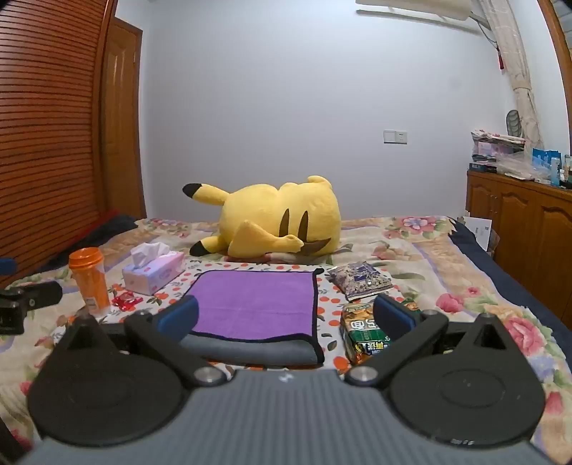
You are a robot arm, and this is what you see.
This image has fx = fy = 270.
[request] Give the depth of the point at (503, 195) relative to the camera. Report lengths in m. Digits only.
[reply] 1.18
[request] Tell me how far into the scene the point at (84, 326) sits, measured from the camera. Report lengths in m. Digits only.
[reply] 0.06
[request] Looking at this photo, what's the depth of the point at (192, 197) in m? Digits only.
[reply] 0.84
[request] Looking at this photo, what's the depth of the point at (198, 135) in m? Digits only.
[reply] 1.84
[request] What's the distance to the point at (150, 174) from the camera position in m? Digits only.
[reply] 1.98
[request] Along the viewing direction, how far away is the point at (300, 180) in m? Digits only.
[reply] 1.84
